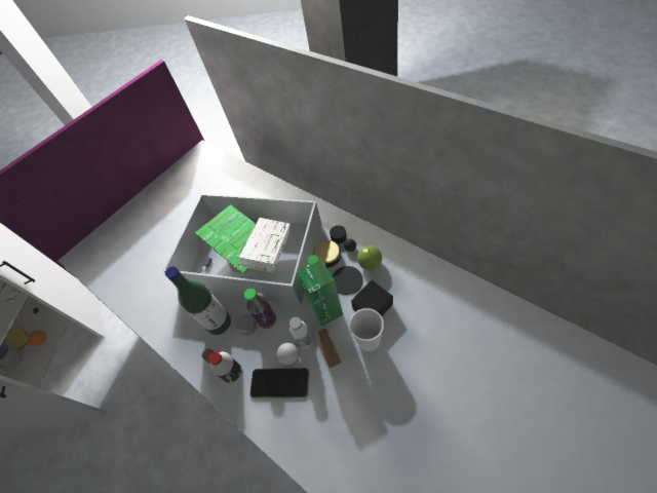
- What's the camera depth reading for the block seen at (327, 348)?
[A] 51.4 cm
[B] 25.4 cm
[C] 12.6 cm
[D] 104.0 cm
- D
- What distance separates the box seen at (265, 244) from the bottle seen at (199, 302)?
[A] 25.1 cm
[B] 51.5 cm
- A
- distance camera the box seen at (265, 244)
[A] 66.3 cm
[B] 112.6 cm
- B
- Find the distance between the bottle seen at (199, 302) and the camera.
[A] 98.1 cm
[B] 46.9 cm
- A
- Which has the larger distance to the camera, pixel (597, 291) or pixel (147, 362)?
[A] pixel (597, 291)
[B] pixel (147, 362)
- B
